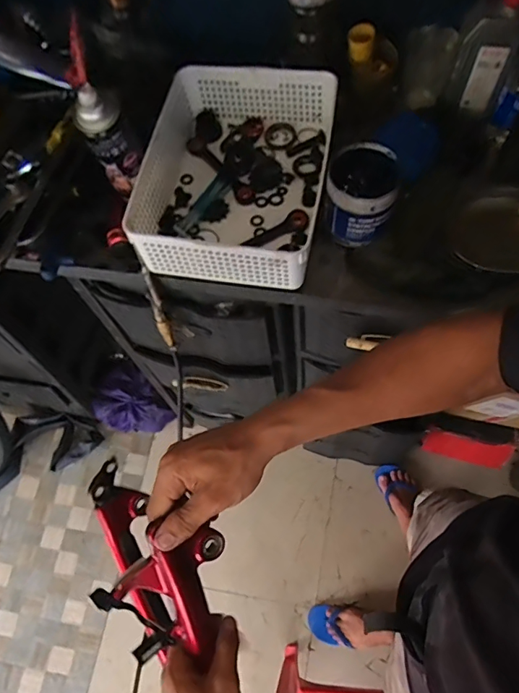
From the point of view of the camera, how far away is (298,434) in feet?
1.294

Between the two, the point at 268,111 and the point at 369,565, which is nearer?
the point at 268,111

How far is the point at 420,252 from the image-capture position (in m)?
0.696

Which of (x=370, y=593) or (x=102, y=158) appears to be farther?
(x=370, y=593)

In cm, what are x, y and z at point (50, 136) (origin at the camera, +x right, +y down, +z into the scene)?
(-30.4, -29.5, 78.1)

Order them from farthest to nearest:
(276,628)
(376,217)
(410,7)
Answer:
1. (276,628)
2. (410,7)
3. (376,217)

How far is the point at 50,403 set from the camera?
148.9cm

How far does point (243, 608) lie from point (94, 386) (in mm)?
828

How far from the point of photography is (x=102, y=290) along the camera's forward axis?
2.655 ft

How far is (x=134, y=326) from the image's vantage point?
948 millimetres

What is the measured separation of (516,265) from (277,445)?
501mm

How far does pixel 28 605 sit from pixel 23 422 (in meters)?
0.576

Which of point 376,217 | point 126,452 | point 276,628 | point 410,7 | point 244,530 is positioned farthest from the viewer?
point 126,452

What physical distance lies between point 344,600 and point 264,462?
1.118 metres

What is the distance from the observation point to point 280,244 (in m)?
0.694

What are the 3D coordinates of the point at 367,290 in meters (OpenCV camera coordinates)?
(0.158, -0.074, 0.698)

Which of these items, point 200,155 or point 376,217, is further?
point 200,155

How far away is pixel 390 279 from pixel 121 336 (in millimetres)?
560

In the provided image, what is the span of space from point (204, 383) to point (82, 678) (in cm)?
98.5

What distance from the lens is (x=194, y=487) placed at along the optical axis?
387 mm

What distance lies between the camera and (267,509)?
1.394 meters

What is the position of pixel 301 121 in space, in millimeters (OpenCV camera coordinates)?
(71, -344, 826)

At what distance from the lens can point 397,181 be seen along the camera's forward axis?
28.29 inches
